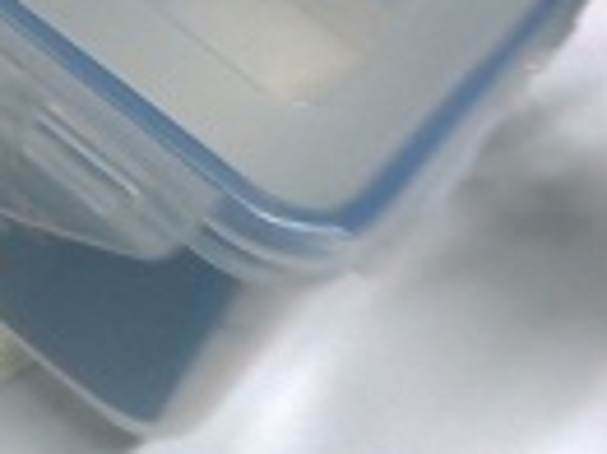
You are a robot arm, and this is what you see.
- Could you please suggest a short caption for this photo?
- Corner of a lidded plastic container
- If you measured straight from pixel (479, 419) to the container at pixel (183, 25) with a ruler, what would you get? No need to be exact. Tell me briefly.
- 131 mm or so.
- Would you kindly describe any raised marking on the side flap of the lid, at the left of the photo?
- The clear flap has straight, raised ridges running along it.
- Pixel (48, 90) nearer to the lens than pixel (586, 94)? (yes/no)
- Yes
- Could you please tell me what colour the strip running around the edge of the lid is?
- Blue
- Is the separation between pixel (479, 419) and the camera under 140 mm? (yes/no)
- No
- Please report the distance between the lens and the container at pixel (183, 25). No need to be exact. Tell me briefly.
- Close to 184 mm.
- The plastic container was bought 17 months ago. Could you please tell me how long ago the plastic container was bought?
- The plastic container was bought 17 months ago.
